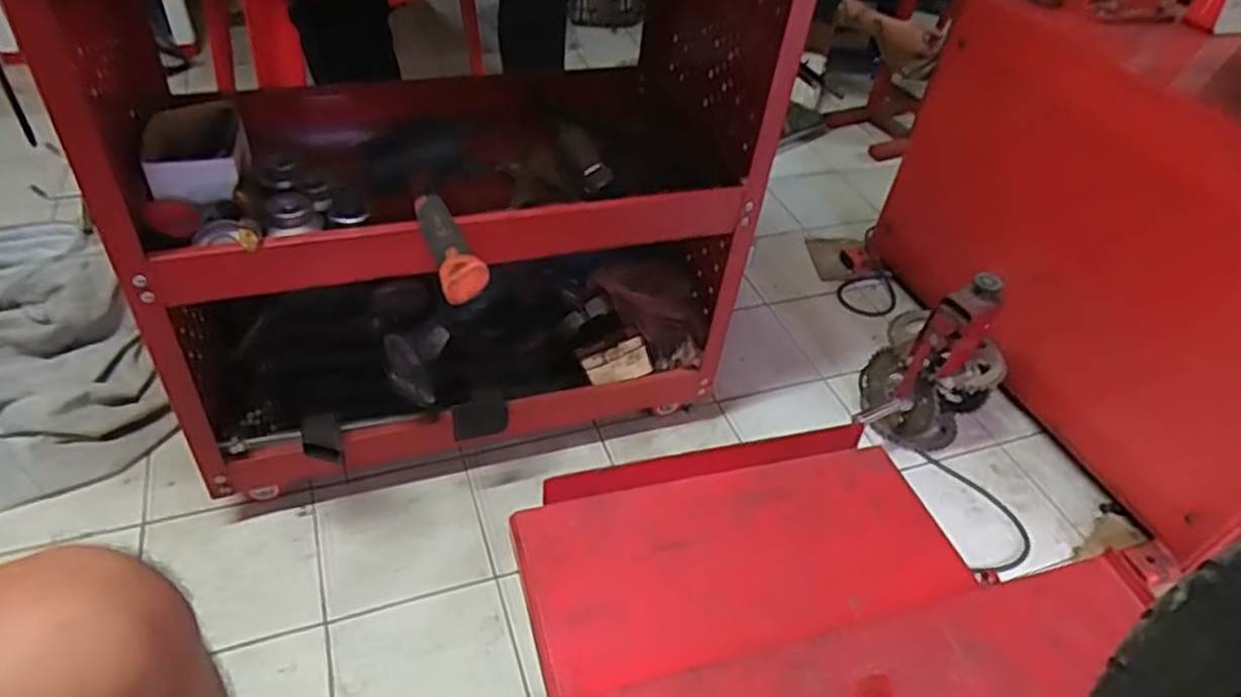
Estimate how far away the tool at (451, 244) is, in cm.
72.5
